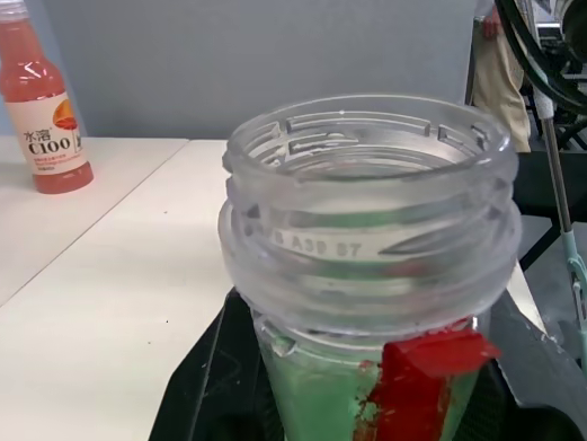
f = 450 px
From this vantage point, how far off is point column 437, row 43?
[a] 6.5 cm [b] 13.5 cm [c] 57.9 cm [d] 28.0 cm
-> c
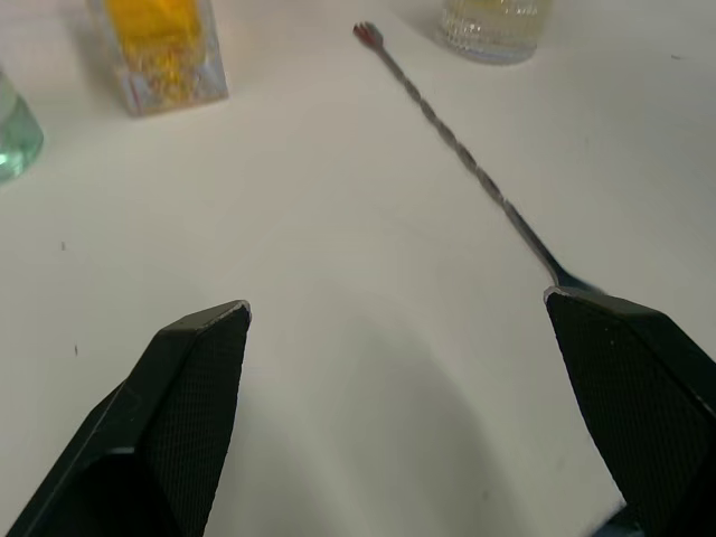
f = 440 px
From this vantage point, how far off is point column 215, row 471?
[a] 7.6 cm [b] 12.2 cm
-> a
